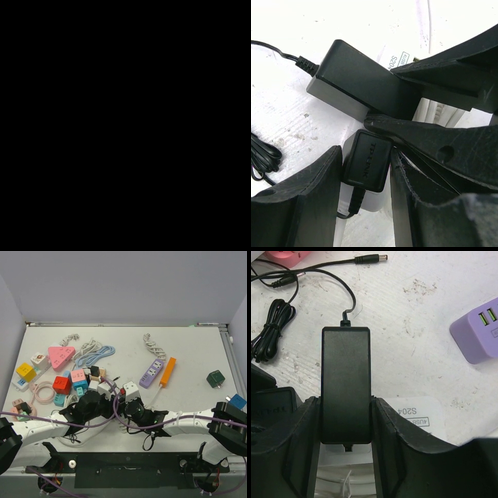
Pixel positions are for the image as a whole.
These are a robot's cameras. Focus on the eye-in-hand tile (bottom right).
The breadth of the long black adapter near (x=345, y=379) is about 2.9 cm.
The maximum extent of the long black adapter near (x=345, y=379) is roughly 7.0 cm.
Measured in 3D, the distance from the white power strip near (x=414, y=414) to the long black adapter near (x=345, y=379) is 8.0 cm.
The range from the camera to the white power strip near (x=414, y=414) is 18.2 cm.
